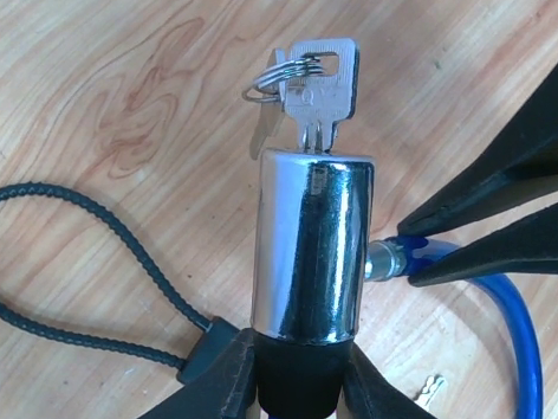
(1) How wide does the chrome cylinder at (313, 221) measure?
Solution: approx. 0.9 in
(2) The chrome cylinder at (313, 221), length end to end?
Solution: approx. 1.5 in
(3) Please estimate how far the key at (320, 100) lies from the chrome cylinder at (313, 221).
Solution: approx. 1.0 in
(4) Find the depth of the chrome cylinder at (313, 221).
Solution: approx. 4.0 in
